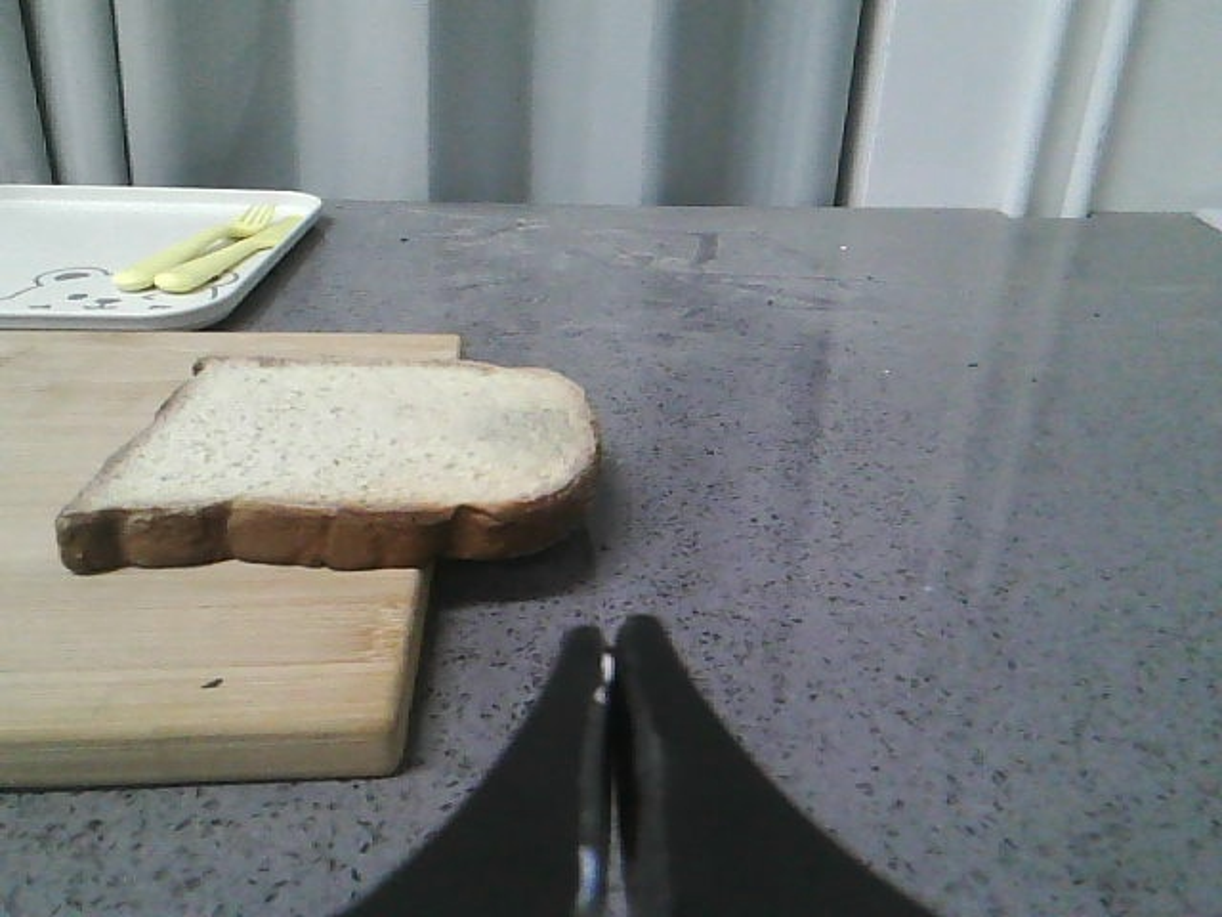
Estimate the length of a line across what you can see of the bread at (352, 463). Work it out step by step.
True size ≈ 13.9 cm
Endpoints: (103, 467), (599, 460)
Size in the image = sqrt((599 - 103)^2 + (467 - 460)^2) = 496 px
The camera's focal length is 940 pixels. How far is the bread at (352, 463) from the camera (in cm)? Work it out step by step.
Depth = focal length * true size / size in the image = 940 * 13.9 / 496 = 26.3 cm
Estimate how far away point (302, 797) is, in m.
0.204
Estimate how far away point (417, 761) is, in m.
0.214
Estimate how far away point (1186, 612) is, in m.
0.274
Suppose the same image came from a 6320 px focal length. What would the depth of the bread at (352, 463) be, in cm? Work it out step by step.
Depth = focal length * true size / size in the image = 6320 * 13.9 / 496 = 177.1 cm
